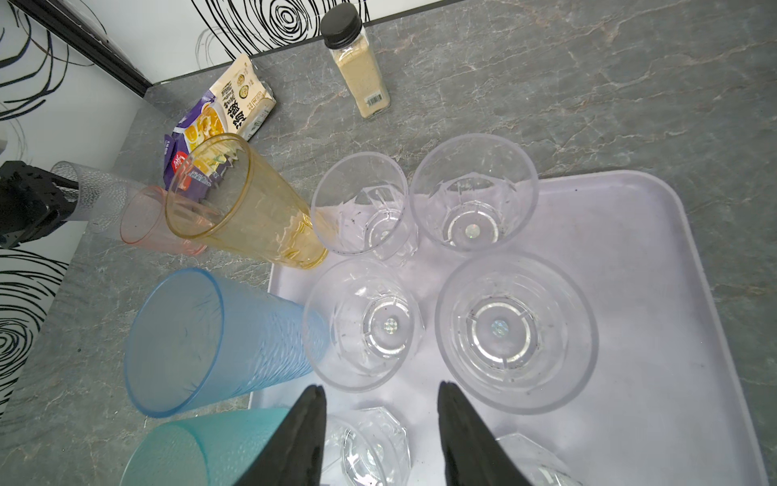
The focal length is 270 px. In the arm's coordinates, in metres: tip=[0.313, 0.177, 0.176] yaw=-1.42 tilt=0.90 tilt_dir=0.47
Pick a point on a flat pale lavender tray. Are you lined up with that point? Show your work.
Flat pale lavender tray: at (630, 295)
Spot straight below the gripper: (446, 370)
Gap right in the picture ≈ 0.145 m
Gap up in the picture ≈ 0.051 m
Picture right, in the arm's axes = (cos(yaw), sin(yaw)) = (cos(-1.42), sin(-1.42)) = (0.150, -0.989)
Picture up, in the arm's axes = (-sin(yaw), cos(yaw)) = (0.989, 0.150)
Move = gap right × picture right + gap up × picture up = 0.145 × (0.150, -0.989) + 0.051 × (0.989, 0.150) = (0.072, -0.136) m
Goal = tip + move = (0.313, 0.177) + (0.072, -0.136) = (0.385, 0.041) m
Distance to move = √(0.072² + (-0.136)²) = 0.154 m
Lined up (within 0.02 m)? 0.154 ≥ 0.02, so no
